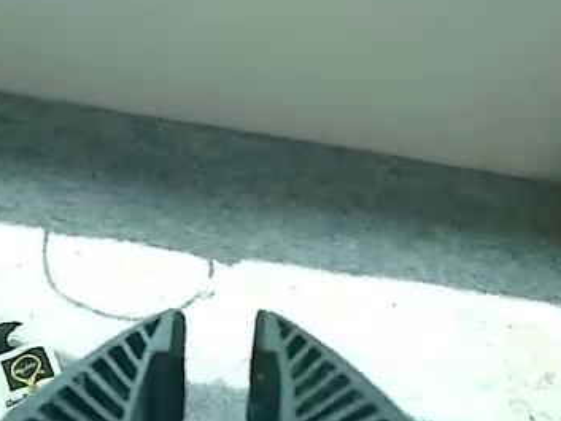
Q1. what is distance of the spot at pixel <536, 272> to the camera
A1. 47 centimetres

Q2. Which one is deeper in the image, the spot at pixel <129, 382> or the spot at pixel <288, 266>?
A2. the spot at pixel <288, 266>

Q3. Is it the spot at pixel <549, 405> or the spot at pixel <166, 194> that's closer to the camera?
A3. the spot at pixel <549, 405>

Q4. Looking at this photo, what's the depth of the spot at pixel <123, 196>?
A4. 44 centimetres

